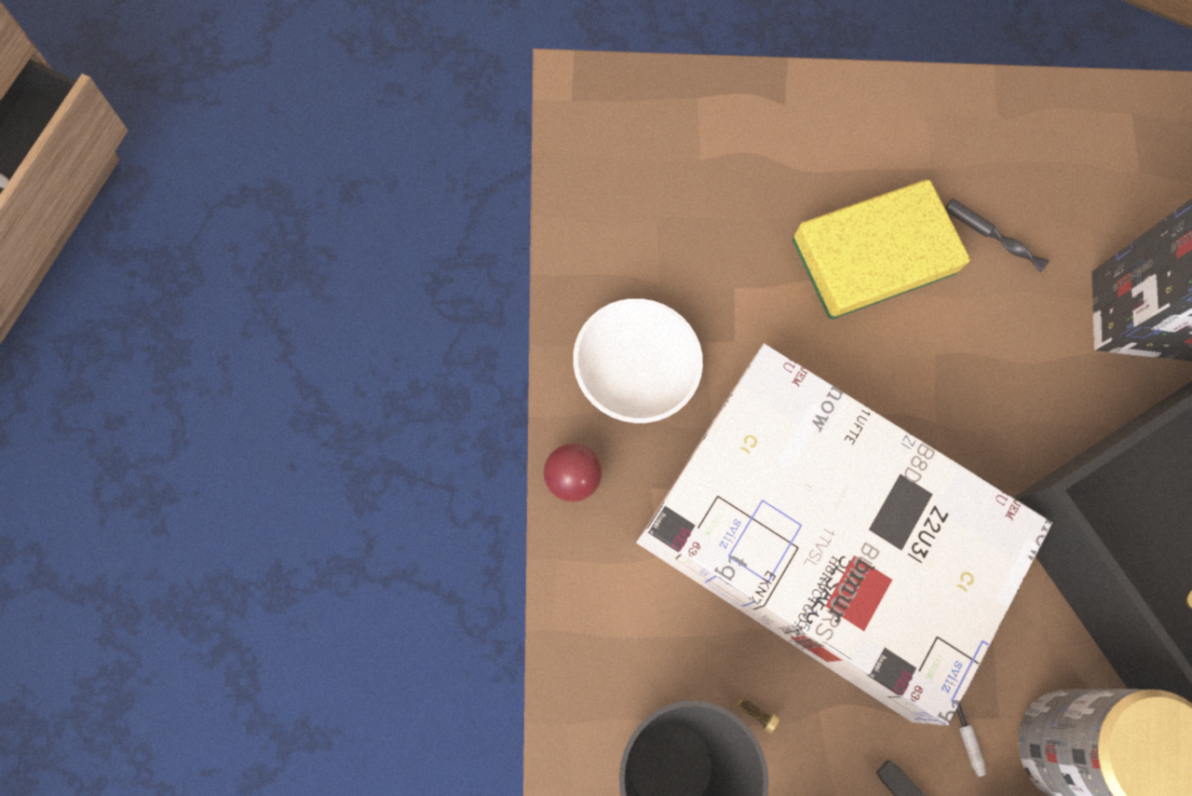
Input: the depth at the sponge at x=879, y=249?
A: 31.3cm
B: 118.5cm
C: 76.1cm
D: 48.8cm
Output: C
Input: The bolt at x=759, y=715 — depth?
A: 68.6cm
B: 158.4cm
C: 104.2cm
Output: A
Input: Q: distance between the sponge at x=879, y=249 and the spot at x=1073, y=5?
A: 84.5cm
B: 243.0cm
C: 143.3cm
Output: C
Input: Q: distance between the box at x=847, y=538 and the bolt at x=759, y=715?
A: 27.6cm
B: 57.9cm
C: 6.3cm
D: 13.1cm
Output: D
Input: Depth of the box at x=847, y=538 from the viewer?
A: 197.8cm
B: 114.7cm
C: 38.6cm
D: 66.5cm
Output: D
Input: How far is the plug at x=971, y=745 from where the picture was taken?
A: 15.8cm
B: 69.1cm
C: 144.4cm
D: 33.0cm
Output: B
